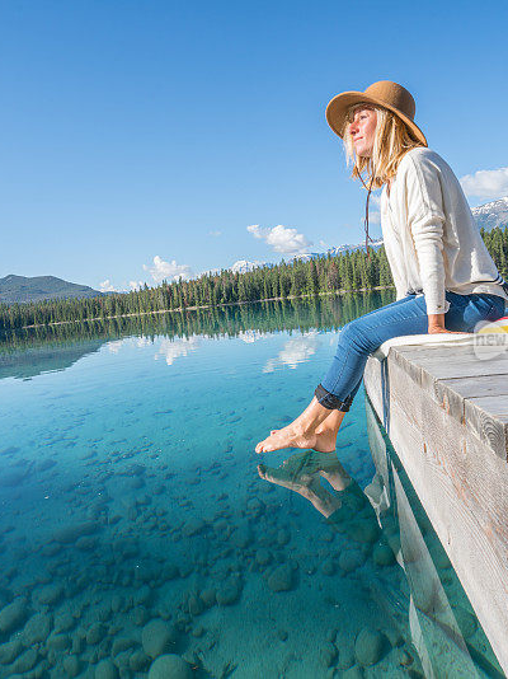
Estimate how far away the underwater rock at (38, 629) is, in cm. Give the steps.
Endpoints: (36, 614), (36, 643)
Actual span ~ 17.1 cm
Span in pixels = 643 - 614 = 29 px
Focal length ~ 440 px
Depth = focal length * actual span / span in pixels = 440 * 17.1 / 29 = 259.4 cm
